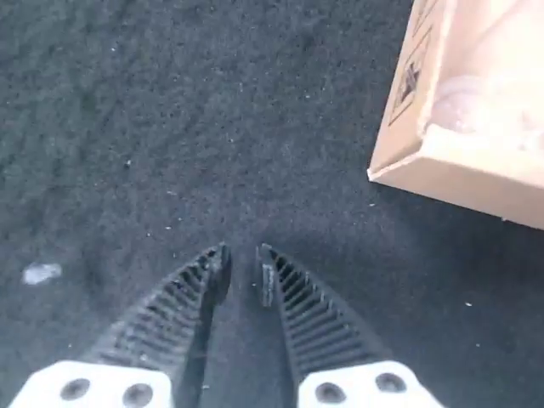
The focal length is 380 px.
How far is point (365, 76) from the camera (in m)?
0.146
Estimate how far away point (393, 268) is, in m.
0.141
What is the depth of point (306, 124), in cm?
14.6
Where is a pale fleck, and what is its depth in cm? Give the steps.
Position in the image: (39, 272)
Opposite edges: (22, 274), (61, 274)
Size in pixels = 61 - 22 = 39 px
Real size ~ 1.5 cm
Depth = focal length * real size / size in pixels = 380 * 1.5 / 39 = 14.6 cm
